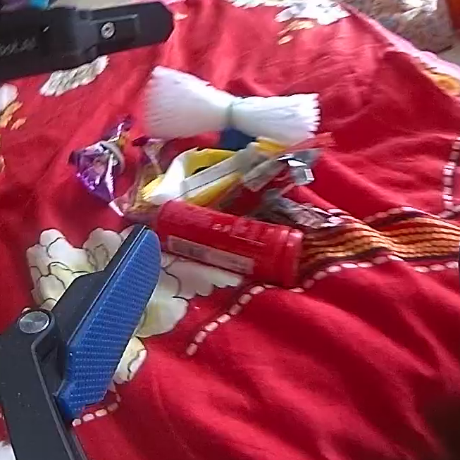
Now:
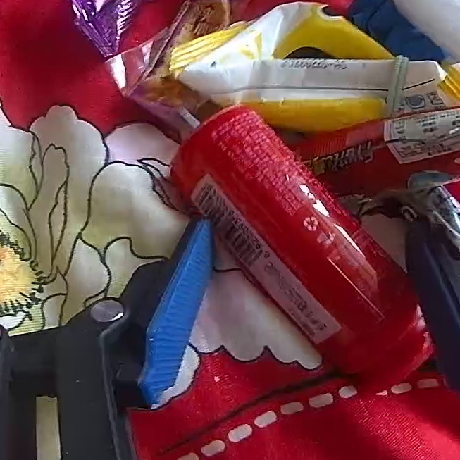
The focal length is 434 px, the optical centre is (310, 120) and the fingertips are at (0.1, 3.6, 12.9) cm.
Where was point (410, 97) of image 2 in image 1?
[249, 166]
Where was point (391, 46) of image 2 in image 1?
[239, 147]
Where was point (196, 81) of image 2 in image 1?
[153, 198]
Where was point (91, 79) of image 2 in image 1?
[105, 212]
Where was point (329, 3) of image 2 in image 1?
[206, 142]
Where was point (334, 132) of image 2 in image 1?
[222, 196]
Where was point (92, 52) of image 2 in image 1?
[102, 201]
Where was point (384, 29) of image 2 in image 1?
[236, 143]
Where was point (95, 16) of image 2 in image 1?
[97, 186]
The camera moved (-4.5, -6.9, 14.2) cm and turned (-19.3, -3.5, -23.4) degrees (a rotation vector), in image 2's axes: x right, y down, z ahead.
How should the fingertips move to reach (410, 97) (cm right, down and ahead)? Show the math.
Match in image 1: (249, 166)
Lens distortion: small
With the camera's turn undone = (249, 166) rotated by (19.3, 3.5, 23.4) degrees = (291, -2)
Disparity in x = 291 − 410 = -119 px
Pixels from centre = 291 − 310 = -19 px
Depth = (focal length × move right − pixels from centre × move ahead) / disparity = (434 × (-4.5) − (-19) × 14.2) / (-119) = (-1953 − (-269.8)) / (-119) = -1683.2 / (-119) = 14.1 cm
Right of the camera = (x − centre x) × depth / focal length = (410 − 310) × 14.1 / 434 = 3.2 cm
Down from the camera = (y − centre y) × depth / focal length = (97 − 120) × 14.1 / 434 = -0.7 cm
From the fingertips = (right, down, depth) − fingertips = (3.2, -0.7, 14.1) − (0.1, 3.6, 12.9) = (3.1, -4.3, 1.2) cm
Would the fingertips close on that exact spot? no
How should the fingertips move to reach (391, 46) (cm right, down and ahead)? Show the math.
Match in image 1: (239, 147)
Lens distortion: small
With the camera's turn undone = (239, 147) rotated by (19.3, 3.5, 23.4) degrees = (288, -25)
Disparity in x = 288 − 391 = -103 px
Pixels from centre = 288 − 310 = -22 px
Depth = (focal length × move right − pixels from centre × move ahead) / disparity = (434 × (-4.5) − (-22) × 14.2) / (-103) = (-1953 − (-312.4)) / (-103) = -1640.6 / (-103) = 15.9 cm
Right of the camera = (x − centre x) × depth / focal length = (391 − 310) × 15.9 / 434 = 3.0 cm
Down from the camera = (y − centre y) × depth / focal length = (46 − 120) × 15.9 / 434 = -2.7 cm
From the fingertips = (right, down, depth) − fingertips = (3.0, -2.7, 15.9) − (0.1, 3.6, 12.9) = (2.9, -6.3, 3.0) cm
Would the fingertips close on that exact spot? no
